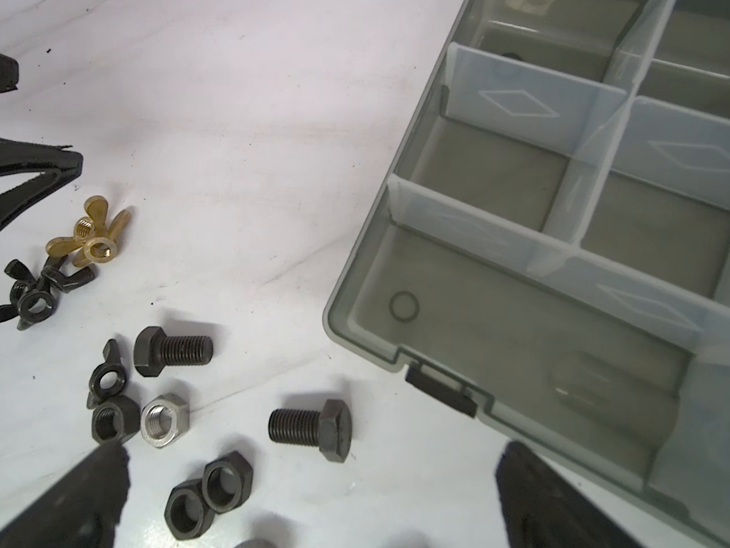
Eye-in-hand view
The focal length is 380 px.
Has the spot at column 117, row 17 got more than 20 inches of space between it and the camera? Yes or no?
no
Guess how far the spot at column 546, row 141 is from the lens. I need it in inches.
~8.1 inches
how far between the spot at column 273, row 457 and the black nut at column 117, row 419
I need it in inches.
~3.9 inches
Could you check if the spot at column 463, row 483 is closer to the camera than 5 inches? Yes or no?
no
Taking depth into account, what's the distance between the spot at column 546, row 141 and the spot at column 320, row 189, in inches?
~4.8 inches
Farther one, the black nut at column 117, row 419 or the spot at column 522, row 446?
the black nut at column 117, row 419
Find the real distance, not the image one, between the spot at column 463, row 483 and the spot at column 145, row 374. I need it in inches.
~7.0 inches
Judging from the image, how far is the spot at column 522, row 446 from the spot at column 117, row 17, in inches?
~14.6 inches
